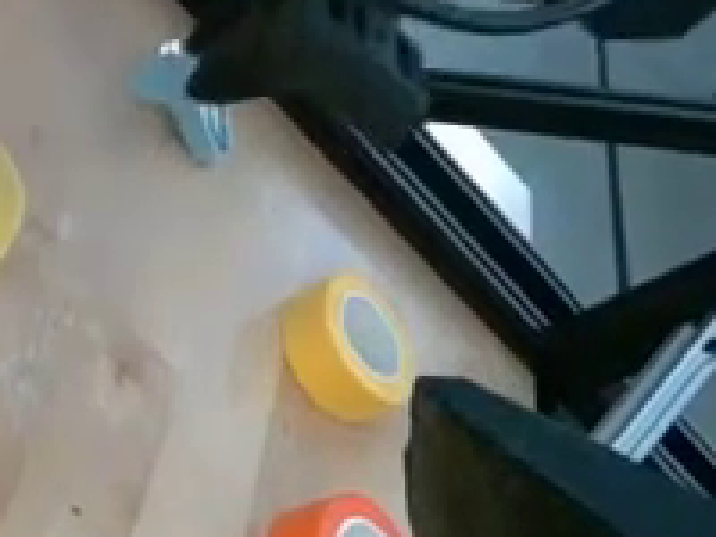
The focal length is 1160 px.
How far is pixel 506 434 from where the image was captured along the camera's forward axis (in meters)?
0.096

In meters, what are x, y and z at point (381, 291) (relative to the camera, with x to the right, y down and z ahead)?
(0.008, 0.011, 0.592)

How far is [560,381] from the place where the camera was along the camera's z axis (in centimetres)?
68.6

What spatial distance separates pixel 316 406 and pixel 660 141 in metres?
0.216

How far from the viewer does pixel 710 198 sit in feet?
13.676

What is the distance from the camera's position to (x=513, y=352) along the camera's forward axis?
683 millimetres

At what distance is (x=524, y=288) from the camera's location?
2.283 feet

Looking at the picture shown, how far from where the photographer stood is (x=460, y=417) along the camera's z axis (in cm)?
10.0

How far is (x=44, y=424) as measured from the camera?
36.6 cm

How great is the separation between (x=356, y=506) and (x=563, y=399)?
0.265 m

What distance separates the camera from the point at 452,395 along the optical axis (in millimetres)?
105

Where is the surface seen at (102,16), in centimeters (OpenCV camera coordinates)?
(-11.2, -11.2, 50.0)

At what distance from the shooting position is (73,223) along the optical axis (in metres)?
0.421

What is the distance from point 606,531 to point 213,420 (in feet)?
1.208

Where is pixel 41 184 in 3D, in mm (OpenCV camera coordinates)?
(-116, -31, 416)
